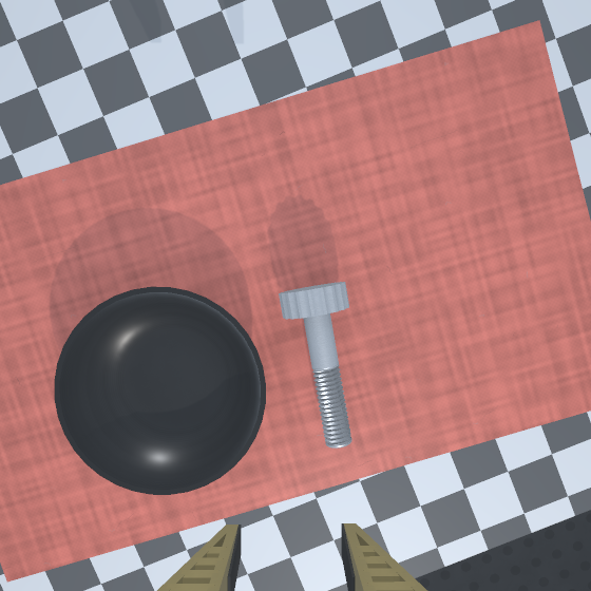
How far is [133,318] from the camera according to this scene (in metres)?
0.248

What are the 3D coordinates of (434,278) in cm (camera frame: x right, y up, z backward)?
(8.5, 1.1, -26.0)

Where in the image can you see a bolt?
[323,351]

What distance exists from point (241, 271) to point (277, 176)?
61mm

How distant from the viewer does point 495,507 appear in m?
0.269

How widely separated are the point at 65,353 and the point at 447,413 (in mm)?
226

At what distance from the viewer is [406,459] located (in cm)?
26.6

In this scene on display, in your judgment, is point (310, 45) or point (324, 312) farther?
point (310, 45)

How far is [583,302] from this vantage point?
10.28 inches

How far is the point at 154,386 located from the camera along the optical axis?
0.849 feet

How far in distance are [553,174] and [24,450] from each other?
0.366 m

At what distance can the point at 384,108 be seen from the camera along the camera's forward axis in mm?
253

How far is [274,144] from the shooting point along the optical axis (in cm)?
25.4

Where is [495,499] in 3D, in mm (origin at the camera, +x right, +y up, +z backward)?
(127, -129, -269)

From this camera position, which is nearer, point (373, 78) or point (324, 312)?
point (324, 312)

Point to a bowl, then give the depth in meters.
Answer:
(159, 391), 0.259 meters

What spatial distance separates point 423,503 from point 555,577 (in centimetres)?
117.0

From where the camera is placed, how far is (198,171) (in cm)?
25.5
